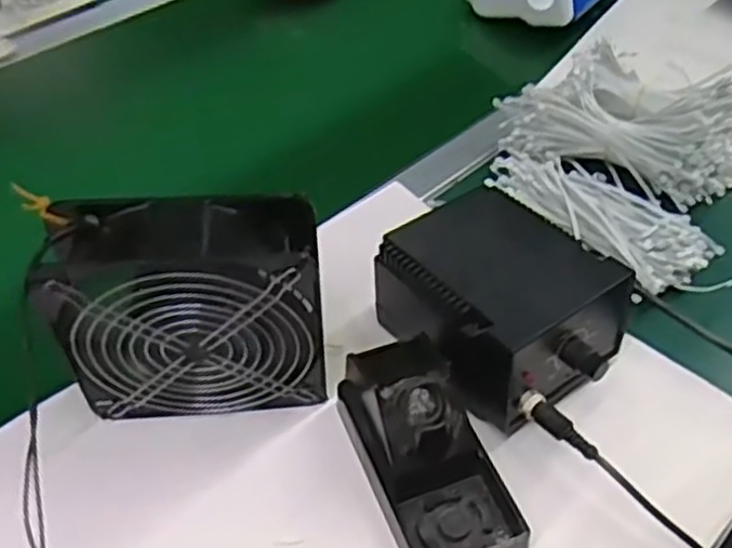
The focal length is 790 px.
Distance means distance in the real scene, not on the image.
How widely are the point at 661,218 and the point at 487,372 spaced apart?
236mm

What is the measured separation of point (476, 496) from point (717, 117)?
38.6cm

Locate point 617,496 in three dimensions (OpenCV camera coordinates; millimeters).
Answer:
(159, 141, 478)

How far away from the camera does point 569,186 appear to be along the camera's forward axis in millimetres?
656

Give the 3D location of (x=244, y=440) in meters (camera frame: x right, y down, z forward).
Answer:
(-0.079, 0.111, 0.528)

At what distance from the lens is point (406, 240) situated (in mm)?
531

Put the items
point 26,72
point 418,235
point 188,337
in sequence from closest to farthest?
point 188,337
point 418,235
point 26,72

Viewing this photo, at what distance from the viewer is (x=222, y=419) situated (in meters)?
0.54

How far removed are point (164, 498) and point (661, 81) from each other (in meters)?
0.61

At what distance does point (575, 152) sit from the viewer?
27.48 inches

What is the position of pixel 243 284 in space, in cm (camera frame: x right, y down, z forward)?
(-6.6, 0.7, 44.5)

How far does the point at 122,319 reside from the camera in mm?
456

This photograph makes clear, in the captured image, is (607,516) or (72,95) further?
(72,95)

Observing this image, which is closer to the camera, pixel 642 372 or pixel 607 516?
pixel 607 516

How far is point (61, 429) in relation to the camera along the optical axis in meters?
0.52

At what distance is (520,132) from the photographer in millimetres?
699

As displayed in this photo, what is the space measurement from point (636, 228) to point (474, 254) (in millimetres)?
173

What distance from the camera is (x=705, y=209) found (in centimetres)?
64.7

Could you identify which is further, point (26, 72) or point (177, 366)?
point (26, 72)

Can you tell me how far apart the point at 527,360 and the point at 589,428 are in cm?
7.4

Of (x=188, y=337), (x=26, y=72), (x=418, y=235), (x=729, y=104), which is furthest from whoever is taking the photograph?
(x=26, y=72)

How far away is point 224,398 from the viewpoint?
0.50 metres

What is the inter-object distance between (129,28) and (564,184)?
48.8cm
